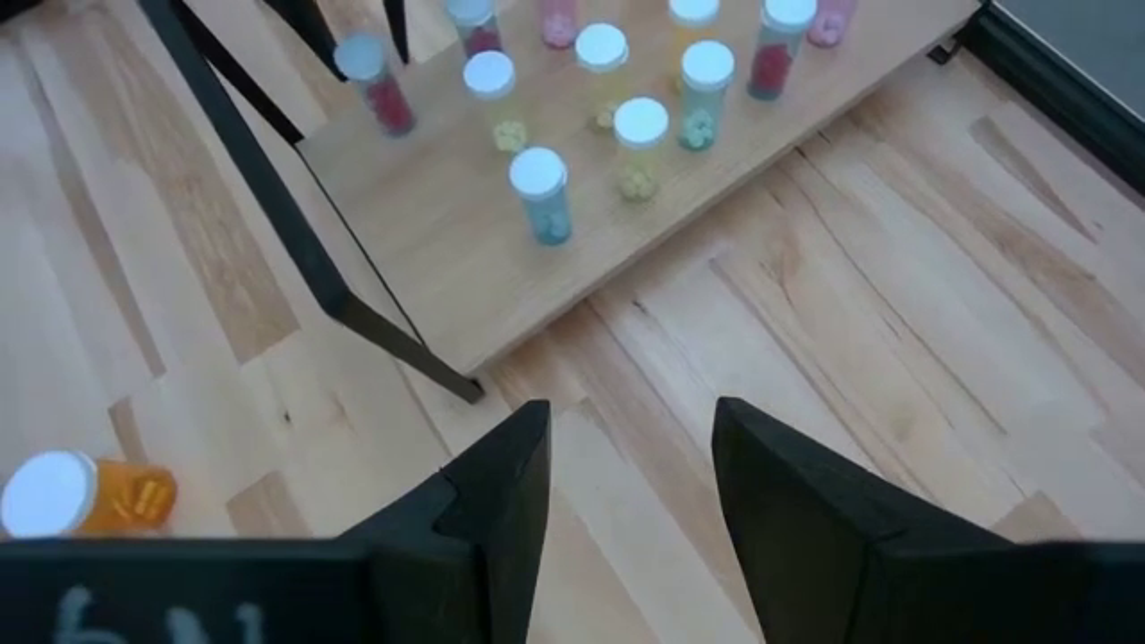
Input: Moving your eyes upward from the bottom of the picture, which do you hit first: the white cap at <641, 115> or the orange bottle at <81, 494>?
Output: The orange bottle.
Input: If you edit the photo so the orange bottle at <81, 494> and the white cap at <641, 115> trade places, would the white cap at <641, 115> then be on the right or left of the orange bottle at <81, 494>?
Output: Left.
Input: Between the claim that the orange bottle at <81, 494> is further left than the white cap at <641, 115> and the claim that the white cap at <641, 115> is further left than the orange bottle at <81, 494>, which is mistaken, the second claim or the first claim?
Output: The second claim.
